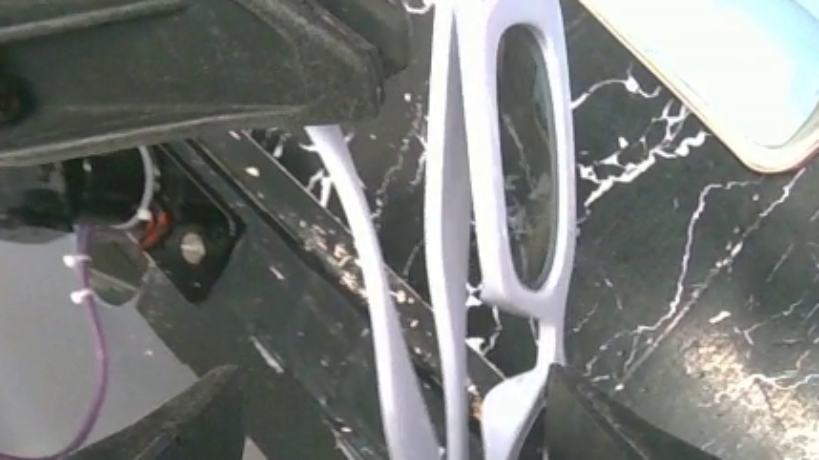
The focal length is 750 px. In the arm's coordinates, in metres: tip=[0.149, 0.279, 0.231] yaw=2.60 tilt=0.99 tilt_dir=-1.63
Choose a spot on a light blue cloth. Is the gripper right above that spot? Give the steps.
Light blue cloth: at (726, 6)
Spot straight below the gripper: (683, 323)
Offset right in the image ≈ 0.020 m
Offset up in the image ≈ 0.129 m
Image right, in the arm's axes = (cos(yaw), sin(yaw)) = (cos(2.60), sin(2.60)) = (-0.857, 0.516)
Image up, in the arm's axes = (-sin(yaw), cos(yaw)) = (-0.516, -0.857)
Move = offset right * image right + offset up * image up = 0.020 * (-0.857, 0.516) + 0.129 * (-0.516, -0.857) = (-0.084, -0.100) m
Target = tip + move = (0.149, 0.279) + (-0.084, -0.100) = (0.065, 0.179) m
Length of the move = sqrt((-0.084)^2 + (-0.100)^2) = 0.131 m
Lined up (within 0.02 m)? 0.131 >= 0.02, so no
